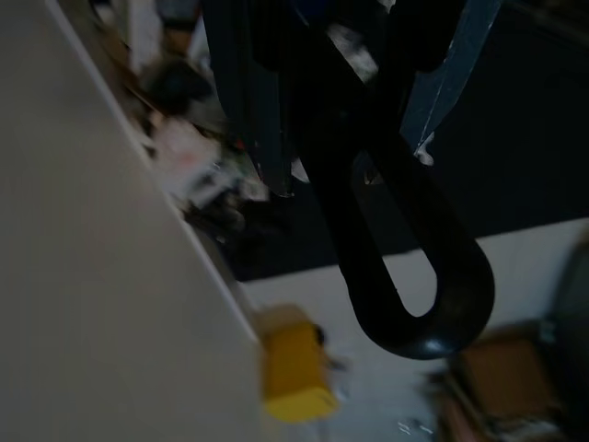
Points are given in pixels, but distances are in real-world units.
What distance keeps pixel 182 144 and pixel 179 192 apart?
11.8 centimetres

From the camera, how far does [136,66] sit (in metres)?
0.718

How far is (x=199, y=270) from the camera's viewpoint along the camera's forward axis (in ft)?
3.122

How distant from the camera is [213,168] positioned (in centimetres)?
84.0

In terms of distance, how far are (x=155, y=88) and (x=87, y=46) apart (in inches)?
5.20

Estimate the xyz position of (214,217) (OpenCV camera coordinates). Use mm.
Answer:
(-201, -17, 936)

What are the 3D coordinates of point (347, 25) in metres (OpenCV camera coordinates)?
(0.103, -0.386, 0.716)

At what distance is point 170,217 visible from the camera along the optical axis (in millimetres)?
863

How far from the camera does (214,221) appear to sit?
0.948m

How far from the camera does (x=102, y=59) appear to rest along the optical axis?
0.708m

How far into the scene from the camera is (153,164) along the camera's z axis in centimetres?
77.2

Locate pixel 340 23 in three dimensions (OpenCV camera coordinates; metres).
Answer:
(0.090, -0.389, 0.713)

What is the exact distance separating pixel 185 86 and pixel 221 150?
0.498 feet

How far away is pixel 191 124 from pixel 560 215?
1.058 meters

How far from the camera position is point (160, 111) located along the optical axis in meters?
0.755

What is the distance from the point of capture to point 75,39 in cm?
65.3

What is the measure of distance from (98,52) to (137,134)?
16.1 centimetres

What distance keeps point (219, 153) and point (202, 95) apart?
0.124 meters
